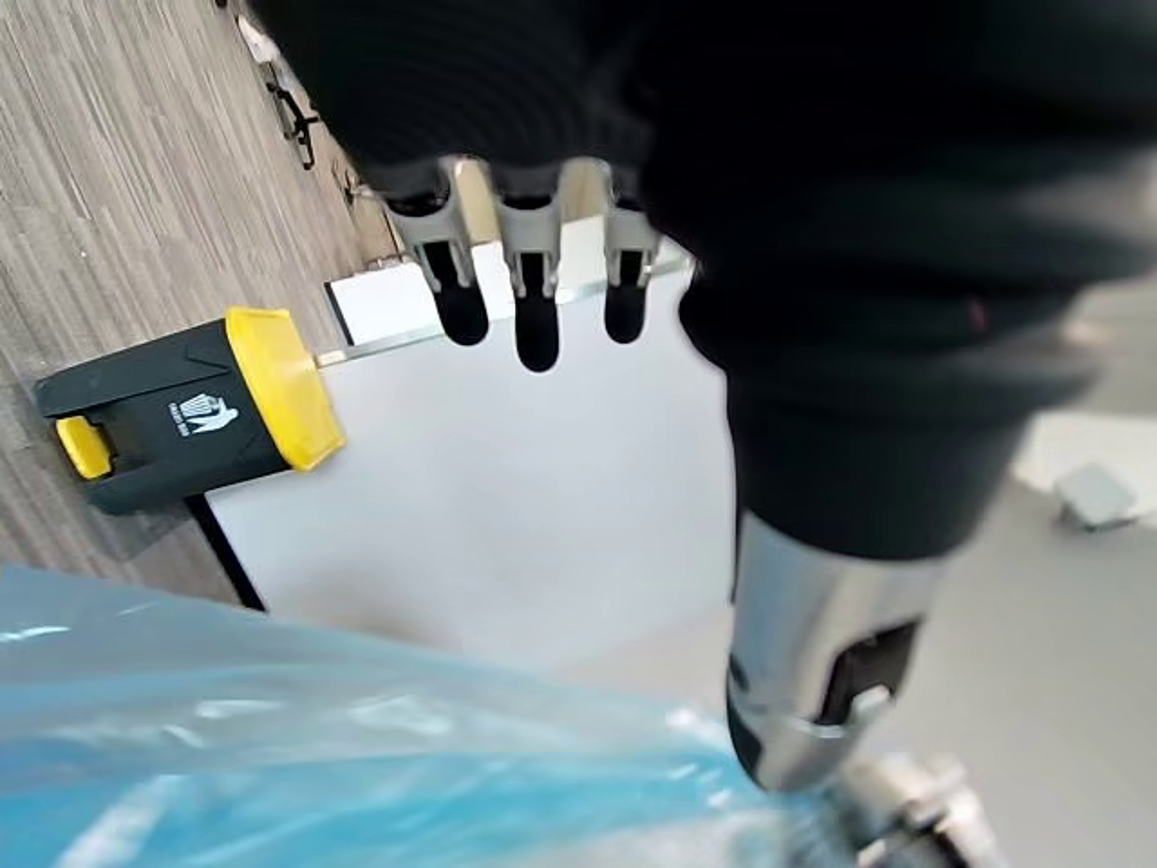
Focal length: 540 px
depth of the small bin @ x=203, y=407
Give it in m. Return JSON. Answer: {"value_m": 0.949}
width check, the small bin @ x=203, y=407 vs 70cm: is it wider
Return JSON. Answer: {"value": false}
